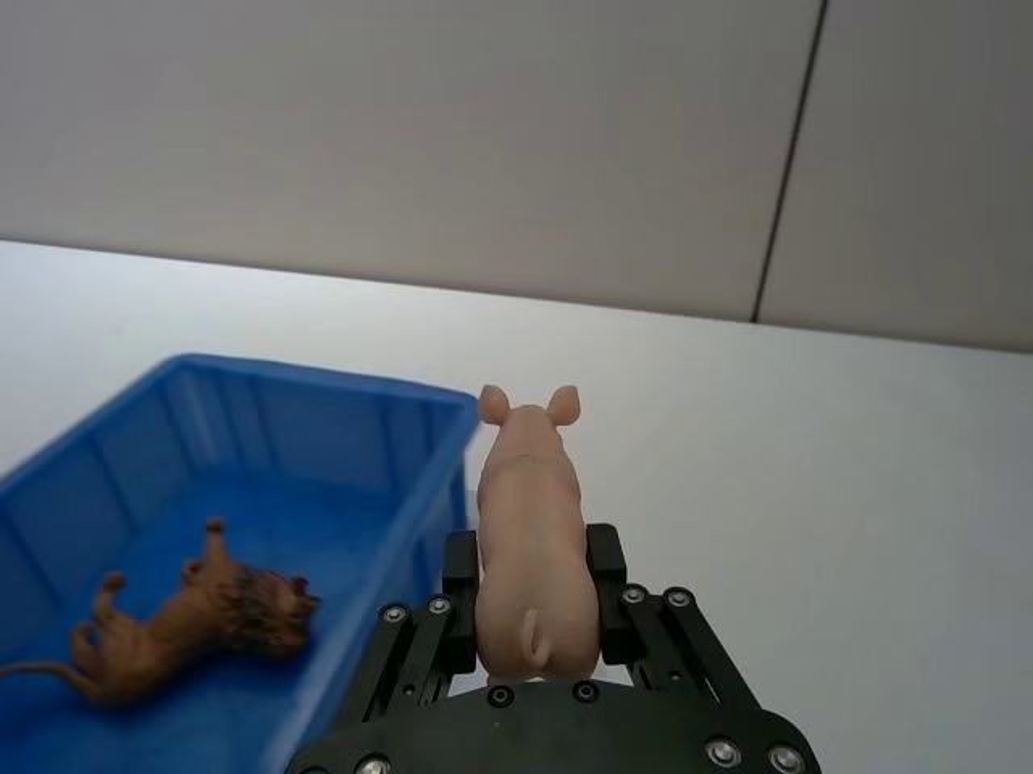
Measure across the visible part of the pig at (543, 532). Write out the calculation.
Physical span: about 2.7 cm
Opposite edges: (478, 535), (584, 531)
Span in the image = sqrt((584 - 478)^2 + (535 - 531)^2) = 106 px
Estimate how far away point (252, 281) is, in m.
0.590
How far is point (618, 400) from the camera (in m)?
0.436
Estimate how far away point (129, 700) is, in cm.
25.0
